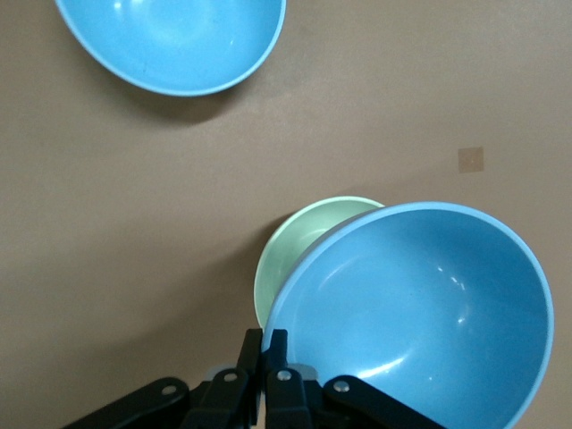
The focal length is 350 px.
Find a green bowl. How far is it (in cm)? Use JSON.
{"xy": [300, 230], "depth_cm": 25.3}
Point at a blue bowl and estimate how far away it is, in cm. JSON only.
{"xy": [422, 299], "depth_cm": 17.8}
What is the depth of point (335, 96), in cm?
29.5
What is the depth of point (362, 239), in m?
0.165
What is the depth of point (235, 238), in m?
0.285
